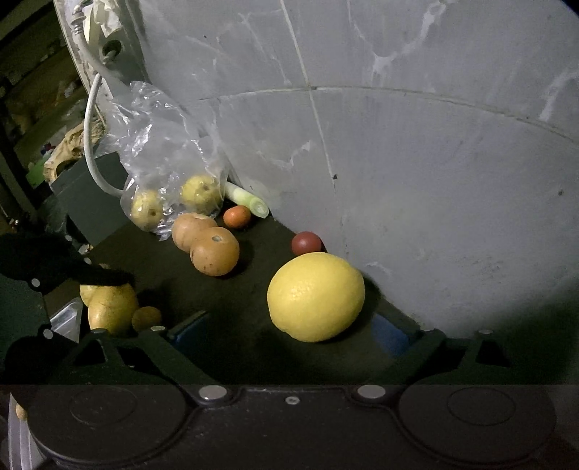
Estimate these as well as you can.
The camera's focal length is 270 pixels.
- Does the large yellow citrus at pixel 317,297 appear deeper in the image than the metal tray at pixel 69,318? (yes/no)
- No.
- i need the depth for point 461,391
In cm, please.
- 4.8 centimeters.
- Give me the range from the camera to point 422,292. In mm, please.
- 153 millimeters.
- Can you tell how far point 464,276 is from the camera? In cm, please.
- 11.3 centimeters.
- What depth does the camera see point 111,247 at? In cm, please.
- 38.4 centimeters.
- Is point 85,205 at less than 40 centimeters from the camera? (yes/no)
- No.
